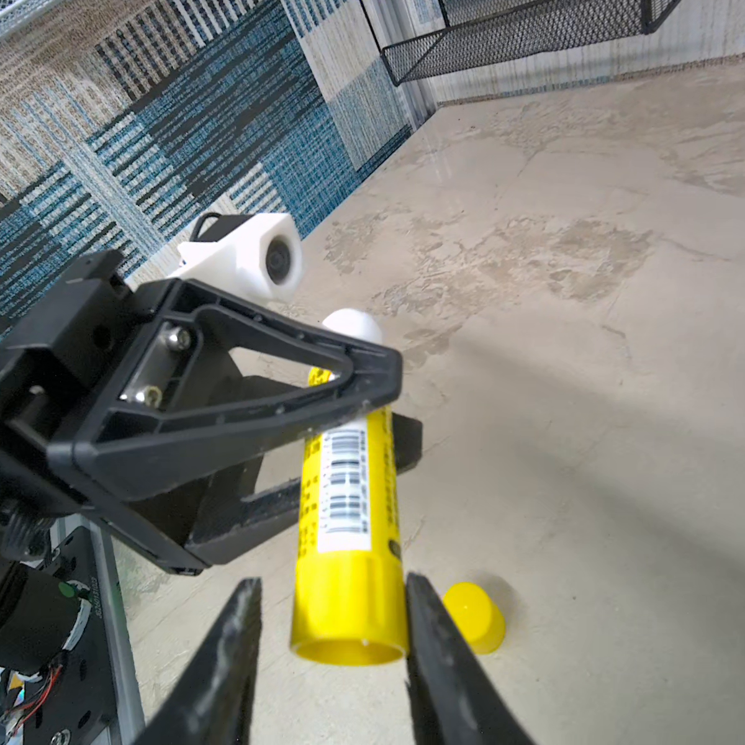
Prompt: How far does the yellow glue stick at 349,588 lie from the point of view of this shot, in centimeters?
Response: Somewhere near 8.3 centimetres.

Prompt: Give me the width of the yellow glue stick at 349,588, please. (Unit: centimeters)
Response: My estimate is 2.2 centimetres.

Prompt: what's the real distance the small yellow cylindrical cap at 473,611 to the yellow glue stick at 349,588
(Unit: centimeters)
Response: 14.9 centimetres

